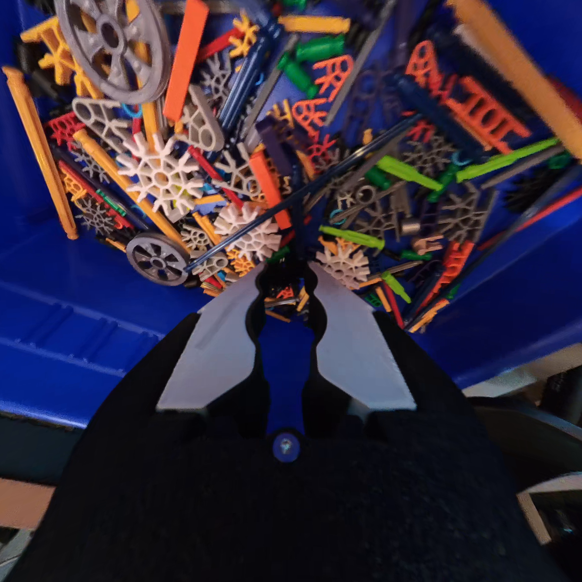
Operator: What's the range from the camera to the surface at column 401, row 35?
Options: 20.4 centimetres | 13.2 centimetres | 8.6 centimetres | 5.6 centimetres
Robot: 8.6 centimetres
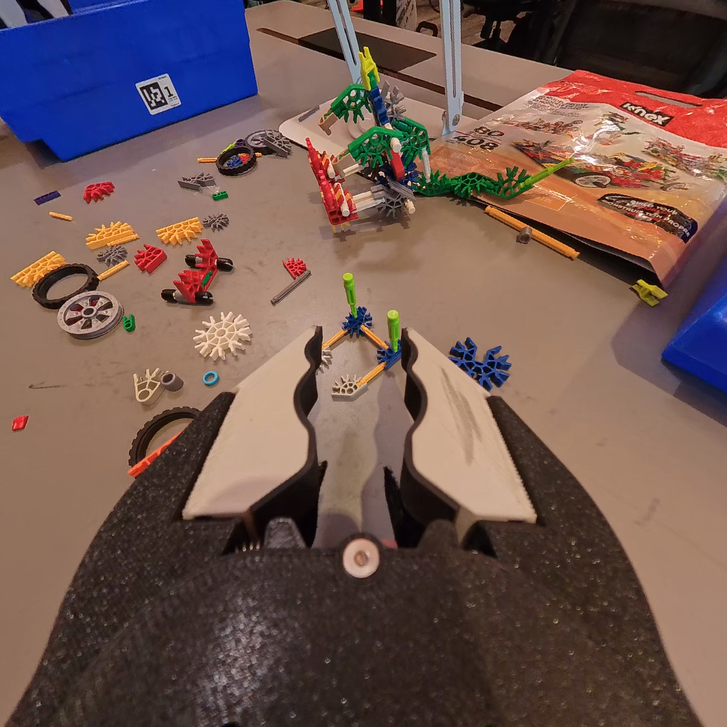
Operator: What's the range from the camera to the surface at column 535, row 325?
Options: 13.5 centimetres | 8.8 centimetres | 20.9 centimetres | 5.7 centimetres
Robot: 20.9 centimetres
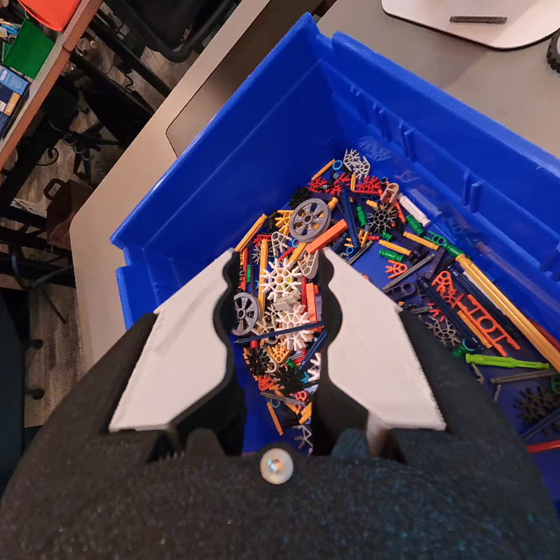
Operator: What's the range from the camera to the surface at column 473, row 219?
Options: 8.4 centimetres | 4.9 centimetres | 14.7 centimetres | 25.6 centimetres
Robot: 14.7 centimetres
